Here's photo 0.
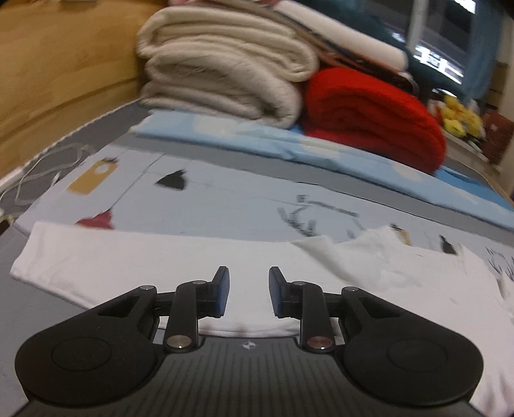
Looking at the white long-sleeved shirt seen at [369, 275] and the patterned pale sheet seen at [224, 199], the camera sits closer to the white long-sleeved shirt.
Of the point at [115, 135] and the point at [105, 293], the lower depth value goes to the point at [105, 293].
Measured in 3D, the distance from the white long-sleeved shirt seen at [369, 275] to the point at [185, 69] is 73.8 centimetres.
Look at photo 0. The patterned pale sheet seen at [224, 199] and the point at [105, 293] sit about 25.2 centimetres from each other.
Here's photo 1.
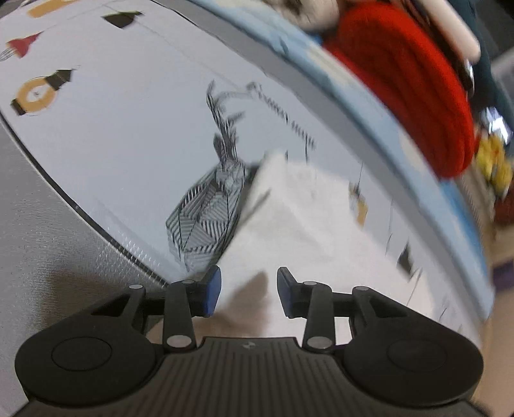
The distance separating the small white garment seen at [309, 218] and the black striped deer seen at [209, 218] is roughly 11.6 centimetres.
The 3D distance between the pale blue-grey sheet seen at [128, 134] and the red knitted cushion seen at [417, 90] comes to 62.7 centimetres.
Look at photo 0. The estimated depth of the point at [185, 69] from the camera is 63.1 centimetres.
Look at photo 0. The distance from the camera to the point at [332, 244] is 36.9 centimetres.
